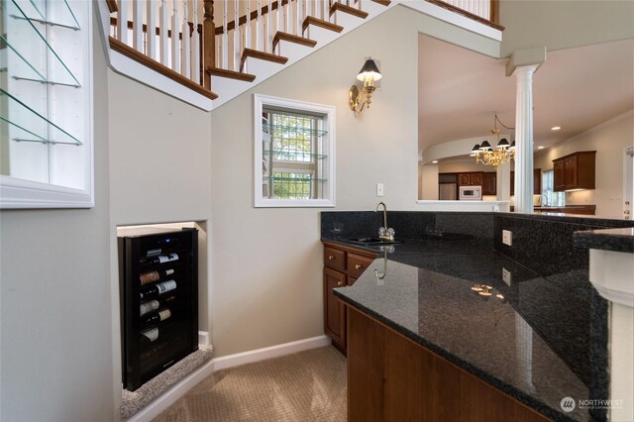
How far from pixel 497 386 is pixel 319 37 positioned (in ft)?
8.62

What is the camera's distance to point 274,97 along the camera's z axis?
2268mm

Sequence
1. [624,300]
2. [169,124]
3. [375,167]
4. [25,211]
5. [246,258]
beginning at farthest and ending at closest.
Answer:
[375,167] → [246,258] → [169,124] → [25,211] → [624,300]

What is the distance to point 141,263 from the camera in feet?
5.53

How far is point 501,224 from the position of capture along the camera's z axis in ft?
5.62

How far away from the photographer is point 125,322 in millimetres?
1608

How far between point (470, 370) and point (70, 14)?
65.9 inches

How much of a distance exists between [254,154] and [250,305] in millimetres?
1172

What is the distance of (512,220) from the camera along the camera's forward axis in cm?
153

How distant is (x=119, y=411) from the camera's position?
57.4 inches

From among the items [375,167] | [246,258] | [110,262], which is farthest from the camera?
[375,167]

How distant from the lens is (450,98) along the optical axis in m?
4.46

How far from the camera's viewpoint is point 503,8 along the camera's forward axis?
126 inches

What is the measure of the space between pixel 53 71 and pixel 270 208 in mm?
1468

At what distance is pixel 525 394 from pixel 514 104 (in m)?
5.59

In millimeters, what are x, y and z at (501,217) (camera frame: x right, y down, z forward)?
(1113, 39, 1719)

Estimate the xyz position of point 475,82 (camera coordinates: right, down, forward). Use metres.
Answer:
(2.14, -1.74, 3.86)

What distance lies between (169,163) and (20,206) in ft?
3.43

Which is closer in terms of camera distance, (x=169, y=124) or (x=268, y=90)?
(x=169, y=124)

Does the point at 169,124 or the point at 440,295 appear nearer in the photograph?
the point at 440,295

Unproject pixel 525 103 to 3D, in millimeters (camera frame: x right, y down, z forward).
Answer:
(2299, -1185, 3146)

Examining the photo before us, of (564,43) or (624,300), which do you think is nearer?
(624,300)

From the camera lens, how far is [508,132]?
6.71 m
